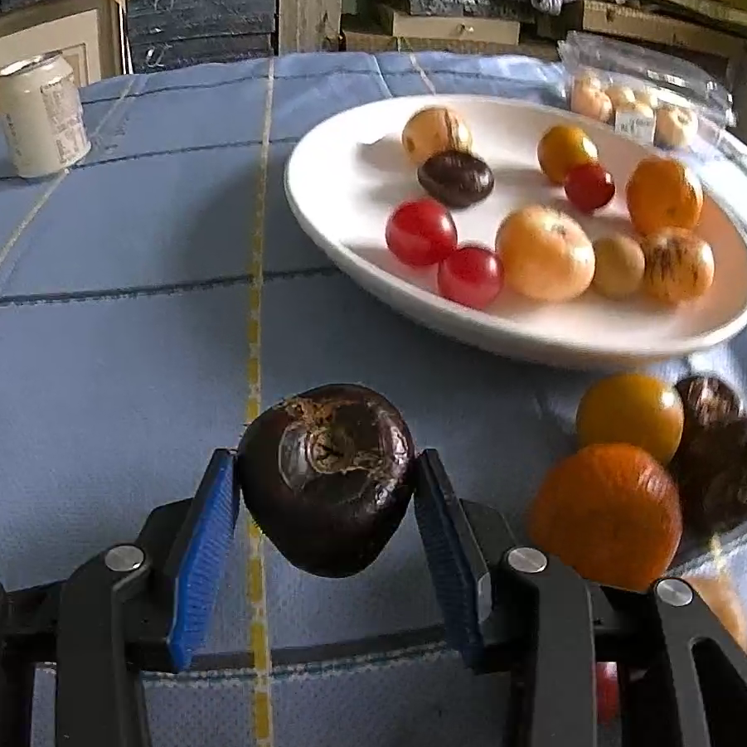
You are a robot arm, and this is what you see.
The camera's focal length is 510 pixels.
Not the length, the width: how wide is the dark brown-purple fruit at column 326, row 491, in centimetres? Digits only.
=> 4.4
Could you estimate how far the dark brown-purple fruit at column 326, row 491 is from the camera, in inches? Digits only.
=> 4.3
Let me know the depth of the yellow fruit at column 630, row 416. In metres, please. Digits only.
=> 0.138
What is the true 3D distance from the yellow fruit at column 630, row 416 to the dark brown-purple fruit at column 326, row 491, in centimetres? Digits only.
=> 10.0
